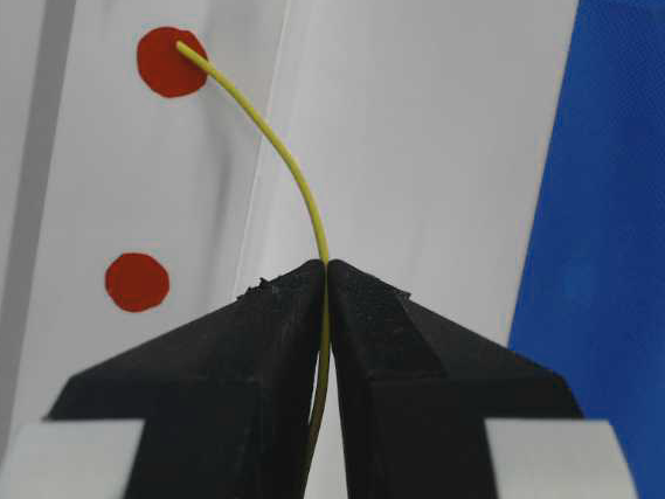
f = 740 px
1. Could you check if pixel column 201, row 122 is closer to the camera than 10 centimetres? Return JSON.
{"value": false}
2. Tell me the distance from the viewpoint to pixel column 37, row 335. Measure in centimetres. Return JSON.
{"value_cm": 20.1}
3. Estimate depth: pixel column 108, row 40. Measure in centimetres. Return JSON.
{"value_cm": 19.2}
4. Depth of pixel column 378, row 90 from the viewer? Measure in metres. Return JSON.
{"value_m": 0.225}
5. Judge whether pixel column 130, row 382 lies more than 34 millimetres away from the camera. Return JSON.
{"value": true}
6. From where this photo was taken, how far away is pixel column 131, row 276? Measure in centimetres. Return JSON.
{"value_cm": 20.0}
